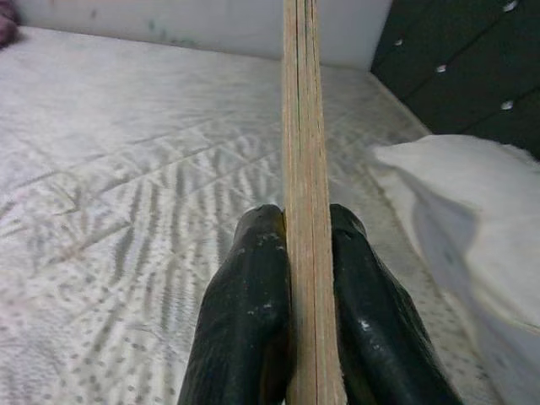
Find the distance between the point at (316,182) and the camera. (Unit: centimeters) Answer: 7.5 cm.
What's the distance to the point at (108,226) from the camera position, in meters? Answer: 0.529 m.
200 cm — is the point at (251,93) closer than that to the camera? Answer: Yep.
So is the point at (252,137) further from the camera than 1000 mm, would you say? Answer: Nope.
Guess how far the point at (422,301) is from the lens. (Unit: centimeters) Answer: 53.3 cm.
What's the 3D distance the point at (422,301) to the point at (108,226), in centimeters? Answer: 50.1 cm.
